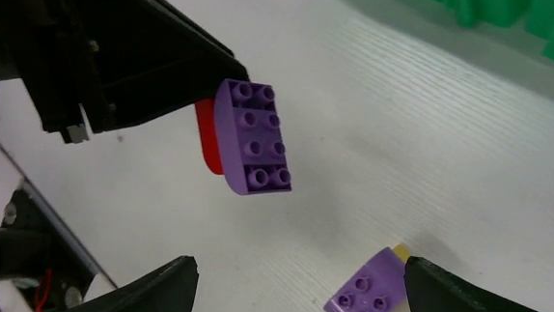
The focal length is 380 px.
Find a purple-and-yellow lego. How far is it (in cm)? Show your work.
Location: (369, 304)
Opposite edges: (357, 272), (393, 309)
Apparent size = sqrt((393 - 357)**2 + (309 - 272)**2) = 52 px
Physical size ~ 3.1 cm
Distance = focal length * physical size / apparent size = 380 * 3.1 / 52 = 22.7 cm
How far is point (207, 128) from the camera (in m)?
0.22
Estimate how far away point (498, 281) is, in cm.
25.2
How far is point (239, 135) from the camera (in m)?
0.20
